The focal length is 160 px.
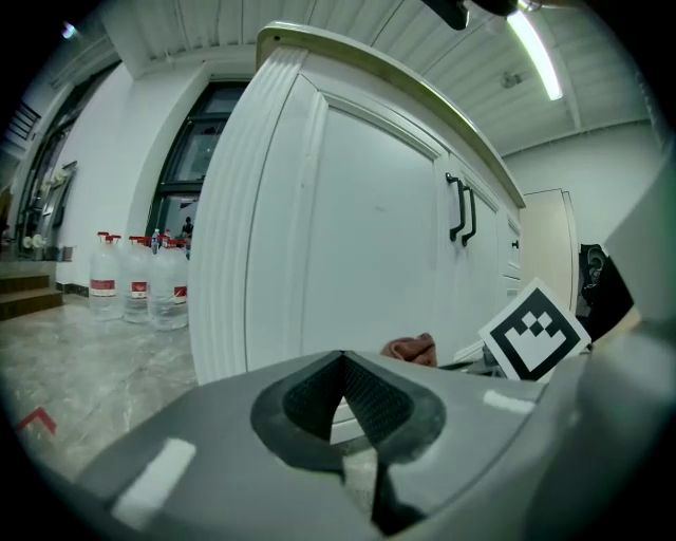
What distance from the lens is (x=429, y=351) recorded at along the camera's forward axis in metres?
0.188

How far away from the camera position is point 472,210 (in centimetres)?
21.4

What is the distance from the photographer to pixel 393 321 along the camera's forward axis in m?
0.183

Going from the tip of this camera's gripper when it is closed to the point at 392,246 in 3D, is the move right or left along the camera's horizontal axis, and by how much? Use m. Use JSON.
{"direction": "right", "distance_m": 0.056}

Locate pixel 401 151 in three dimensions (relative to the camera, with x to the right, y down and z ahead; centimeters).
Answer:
(9.2, -17.1, 18.8)

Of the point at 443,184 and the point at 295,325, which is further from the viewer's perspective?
the point at 443,184

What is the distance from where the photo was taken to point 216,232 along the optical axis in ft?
0.359

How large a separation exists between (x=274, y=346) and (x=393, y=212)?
0.193 m

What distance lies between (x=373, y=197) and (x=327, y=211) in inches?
2.37

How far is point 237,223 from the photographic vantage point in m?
0.116

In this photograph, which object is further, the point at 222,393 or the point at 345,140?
the point at 345,140

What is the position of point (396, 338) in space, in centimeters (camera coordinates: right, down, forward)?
(7.5, 8.7, 18.7)

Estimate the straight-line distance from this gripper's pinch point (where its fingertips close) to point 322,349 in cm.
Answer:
5.2

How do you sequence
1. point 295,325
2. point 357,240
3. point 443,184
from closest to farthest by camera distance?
point 295,325 → point 357,240 → point 443,184

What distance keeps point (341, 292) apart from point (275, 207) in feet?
0.327

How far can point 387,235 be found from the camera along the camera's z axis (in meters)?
0.177

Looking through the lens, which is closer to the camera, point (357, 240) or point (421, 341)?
point (357, 240)

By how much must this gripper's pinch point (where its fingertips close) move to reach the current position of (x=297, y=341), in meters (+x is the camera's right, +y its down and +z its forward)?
(-0.045, 0.013, 0.029)

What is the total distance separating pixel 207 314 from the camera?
0.108 meters

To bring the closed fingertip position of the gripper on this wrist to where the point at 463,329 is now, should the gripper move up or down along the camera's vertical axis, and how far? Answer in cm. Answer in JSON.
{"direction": "down", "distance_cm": 6.0}

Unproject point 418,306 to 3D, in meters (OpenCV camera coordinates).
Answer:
(0.110, 0.049, 0.199)

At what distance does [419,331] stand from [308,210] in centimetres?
21.0

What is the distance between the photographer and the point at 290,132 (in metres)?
0.127

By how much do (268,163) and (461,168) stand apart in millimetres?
352

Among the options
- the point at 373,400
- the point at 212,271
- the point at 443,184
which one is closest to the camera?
the point at 373,400

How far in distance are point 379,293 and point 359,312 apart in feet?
0.104

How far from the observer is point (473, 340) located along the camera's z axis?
278 mm
